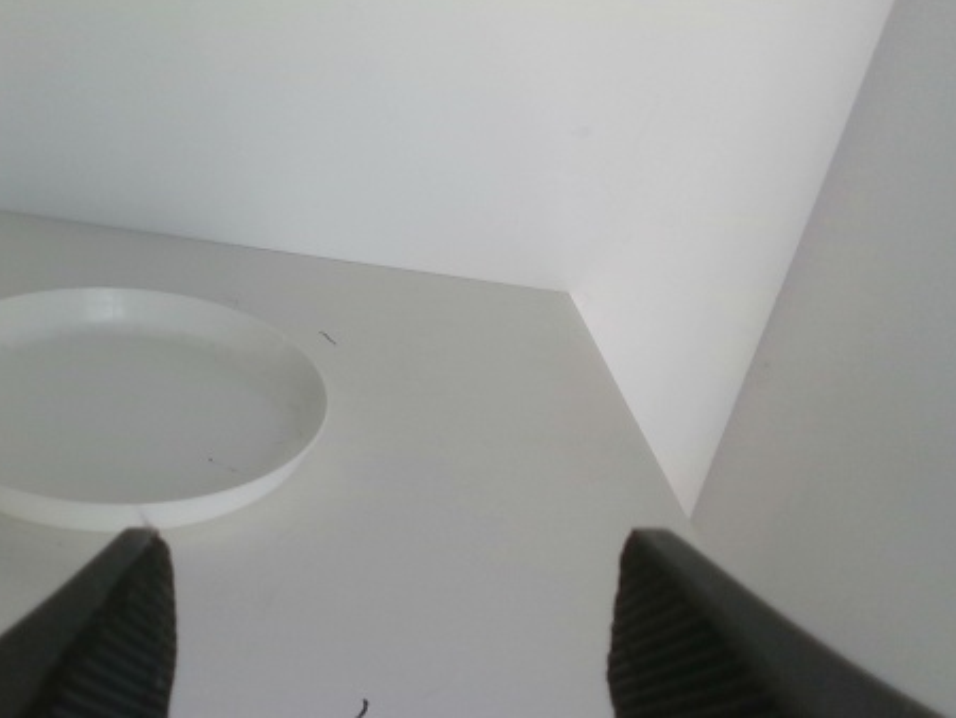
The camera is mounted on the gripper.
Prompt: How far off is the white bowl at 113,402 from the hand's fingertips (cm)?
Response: 35.0

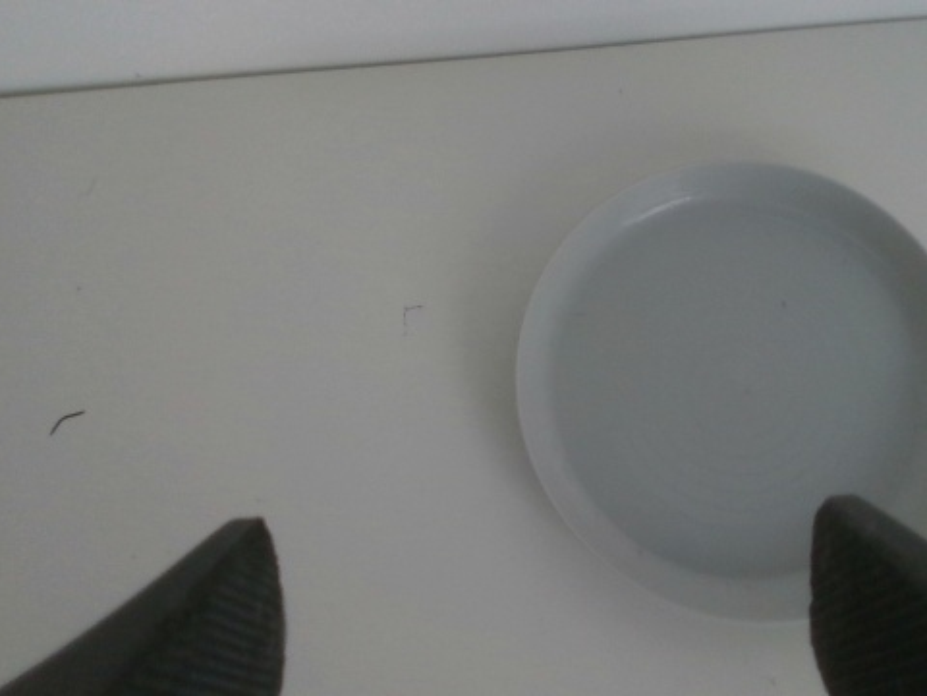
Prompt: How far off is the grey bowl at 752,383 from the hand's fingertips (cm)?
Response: 27.4

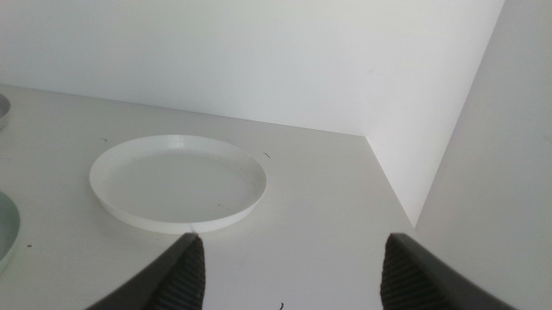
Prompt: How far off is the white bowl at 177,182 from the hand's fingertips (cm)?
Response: 34.7

